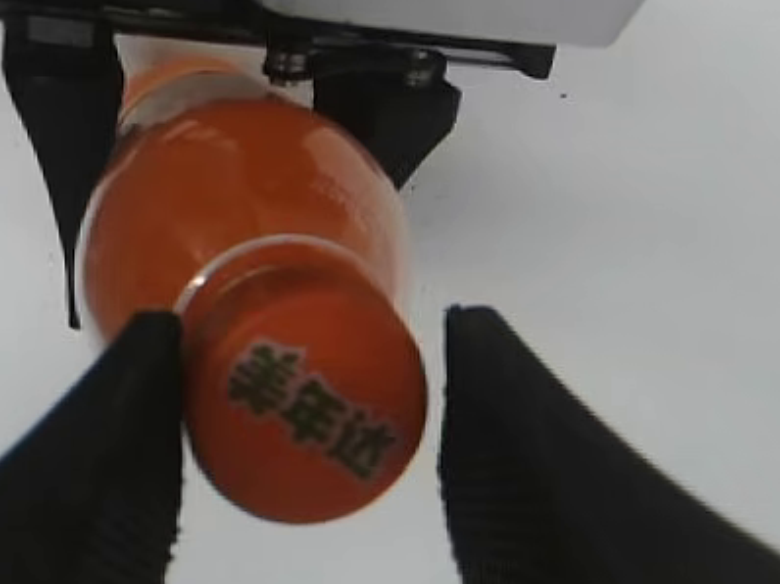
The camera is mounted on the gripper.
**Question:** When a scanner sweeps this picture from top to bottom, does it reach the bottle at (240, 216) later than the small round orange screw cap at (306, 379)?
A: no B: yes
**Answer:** A

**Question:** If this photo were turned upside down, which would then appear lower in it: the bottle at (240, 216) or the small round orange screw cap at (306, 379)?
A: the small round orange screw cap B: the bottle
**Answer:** B

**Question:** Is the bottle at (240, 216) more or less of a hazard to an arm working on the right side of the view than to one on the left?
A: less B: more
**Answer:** A

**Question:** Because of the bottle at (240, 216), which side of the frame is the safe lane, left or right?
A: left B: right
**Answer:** B

